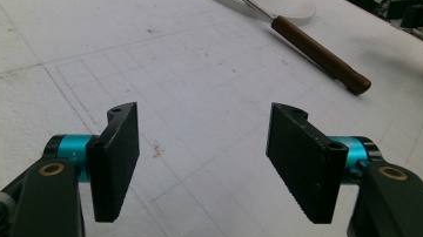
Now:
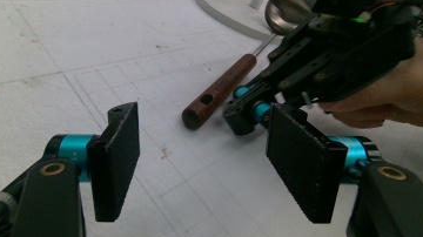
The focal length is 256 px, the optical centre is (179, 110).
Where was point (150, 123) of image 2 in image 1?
[141, 118]
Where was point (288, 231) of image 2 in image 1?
[294, 233]
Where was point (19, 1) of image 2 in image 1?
out of view
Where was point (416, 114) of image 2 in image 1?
out of view
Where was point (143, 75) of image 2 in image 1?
[134, 64]
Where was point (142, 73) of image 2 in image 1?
[132, 61]
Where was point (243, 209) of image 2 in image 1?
[245, 210]
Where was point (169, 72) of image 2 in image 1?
[162, 59]
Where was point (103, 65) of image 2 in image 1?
[89, 54]
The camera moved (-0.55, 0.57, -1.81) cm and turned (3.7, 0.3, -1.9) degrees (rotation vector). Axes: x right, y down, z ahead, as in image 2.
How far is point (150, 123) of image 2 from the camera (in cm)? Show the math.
Same point in image 1: (141, 118)
Lens distortion: small
Without the rotation = (141, 118) rotated by (-3.7, -0.3, 1.9) degrees = (139, 133)
Disparity in x = 139 - 150 = -11 px
Pixels from centre = 139 - 179 = -40 px
Depth = (focal length × move right - pixels from centre × move ahead) / disparity = (256 × (-0.55) - (-40) × (-1.81)) / (-11) = (-140.8 - 72.4) / (-11) = -213.2 / (-11) = 19.4 cm
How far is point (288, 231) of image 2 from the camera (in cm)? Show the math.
Same point in image 1: (294, 233)
Lens distortion: small
Without the rotation = (294, 233) rotated by (-3.7, -0.3, 1.9) degrees = (292, 258)
Disparity in y = 258 - 231 = 27 px
Pixels from centre = 258 - 110 = 148 px
Depth = (focal length × move down - pixels from centre × move ahead) / disparity = (256 × 0.57 - 148 × (-1.81)) / 27 = (145.92 - (-267.88)) / 27 = 413.8 / 27 = 15.3 cm
